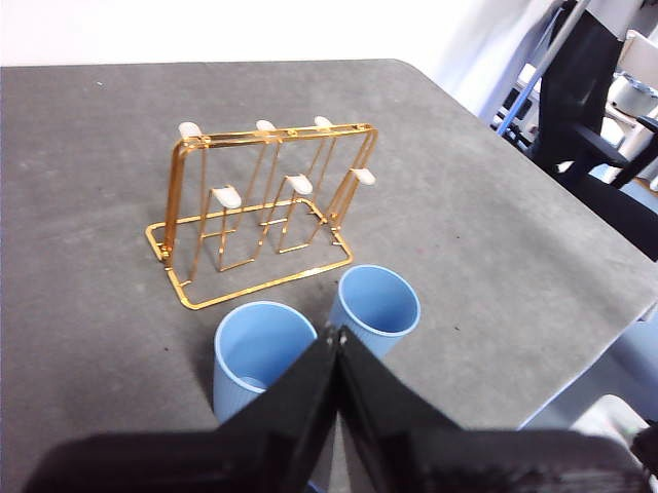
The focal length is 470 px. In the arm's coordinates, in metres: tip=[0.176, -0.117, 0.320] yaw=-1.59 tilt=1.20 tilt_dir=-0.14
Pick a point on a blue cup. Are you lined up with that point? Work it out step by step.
Blue cup: at (261, 336)
Spot straight below the gripper: below the picture
Error right in the picture ≈ 0.003 m
Error up in the picture ≈ 0.171 m
Picture right, in the arm's axes = (cos(yaw), sin(yaw)) = (cos(-1.59), sin(-1.59)) = (-0.019, -1.000)
Picture up, in the arm's axes = (-sin(yaw), cos(yaw)) = (1.000, -0.019)
Move = error right × picture right + error up × picture up = 0.003 × (-0.019, -1.000) + 0.171 × (1.000, -0.019) = (0.171, -0.006) m
Goal = tip + move = (0.176, -0.117) + (0.171, -0.006) = (0.347, -0.123) m
Length of the move = √(0.171² + (-0.006)²) = 0.171 m
Lined up (within 0.02 m)? 0.171 ≥ 0.02, so no
